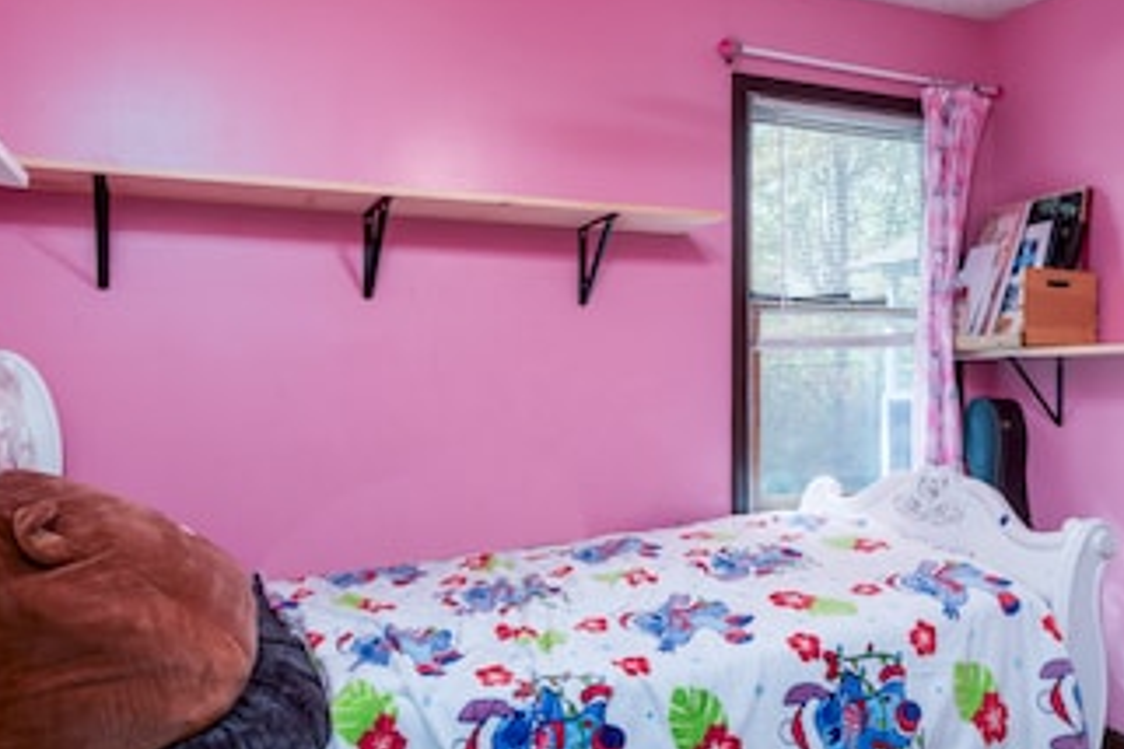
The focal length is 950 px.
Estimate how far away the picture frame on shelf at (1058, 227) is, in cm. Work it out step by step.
Edge pixels: (1065, 189), (1065, 269)
True span ≈ 26.3 cm
Apparent span = 269 - 189 = 80 px
Depth = focal length × true span / apparent span = 950 × 26.3 / 80 = 312.3 cm
